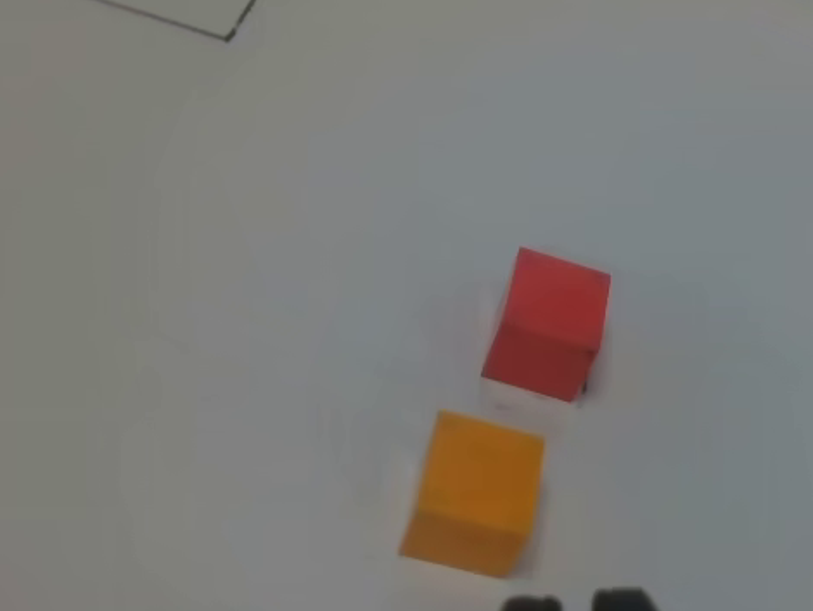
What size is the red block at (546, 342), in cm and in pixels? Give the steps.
Physical size ≈ 5.4 cm
Edges: (532, 389), (570, 262)
Size in pixels = √((570 − 532)² + (389 − 262)²) = 133 px
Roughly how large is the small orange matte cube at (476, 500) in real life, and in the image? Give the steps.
Physical size ≈ 5.2 cm
Edges: (458, 566), (497, 426)
Size in pixels = √((497 − 458)² + (566 − 426)²) = 145 px
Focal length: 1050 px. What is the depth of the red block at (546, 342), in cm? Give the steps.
Depth = focal length × physical size ÷ size in pixels = 1050 × 5.4 ÷ 133 = 42.6 cm
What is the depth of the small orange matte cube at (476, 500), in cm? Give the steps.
Depth = focal length × physical size ÷ size in pixels = 1050 × 5.2 ÷ 145 = 37.7 cm
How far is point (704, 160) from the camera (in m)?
0.551
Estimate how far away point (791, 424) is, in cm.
46.1
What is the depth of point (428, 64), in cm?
53.4
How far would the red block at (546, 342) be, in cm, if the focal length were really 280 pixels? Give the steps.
Depth = focal length × physical size ÷ size in pixels = 280 × 5.4 ÷ 133 = 11.4 cm
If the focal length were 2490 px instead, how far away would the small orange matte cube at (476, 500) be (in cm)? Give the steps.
Depth = focal length × physical size ÷ size in pixels = 2490 × 5.2 ÷ 145 = 89.3 cm
